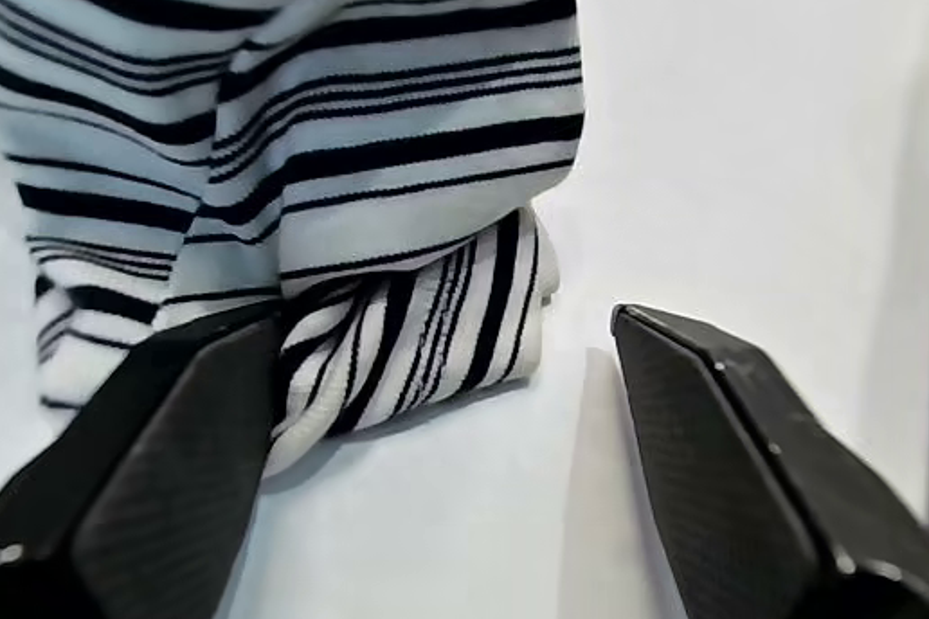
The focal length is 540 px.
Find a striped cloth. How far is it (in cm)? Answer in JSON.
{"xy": [278, 58], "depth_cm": 7.4}
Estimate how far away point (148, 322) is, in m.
0.09
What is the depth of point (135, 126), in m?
0.08
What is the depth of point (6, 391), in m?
0.10
